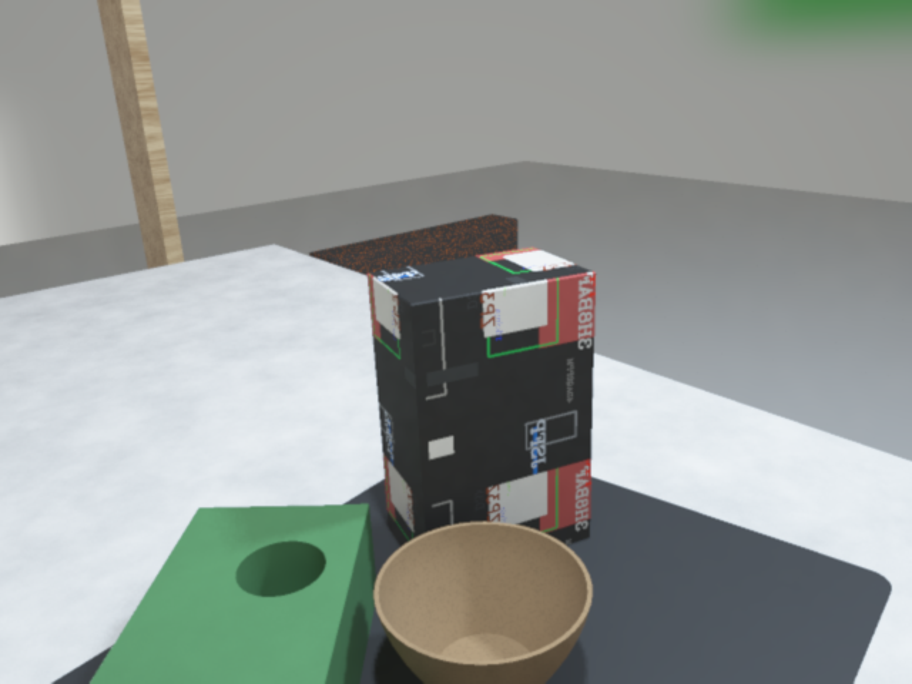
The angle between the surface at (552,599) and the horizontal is 64°.
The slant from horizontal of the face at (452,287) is 0°.
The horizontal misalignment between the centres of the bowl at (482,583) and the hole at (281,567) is 9.3cm.
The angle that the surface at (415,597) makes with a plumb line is 26°.
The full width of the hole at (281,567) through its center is 4.1cm.
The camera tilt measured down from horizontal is 21°.
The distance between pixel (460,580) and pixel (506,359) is 11.4cm.
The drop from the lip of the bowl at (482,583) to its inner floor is 4.9cm.
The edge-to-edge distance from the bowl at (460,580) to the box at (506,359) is 1.9cm.
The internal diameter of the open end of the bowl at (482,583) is 9.3cm.
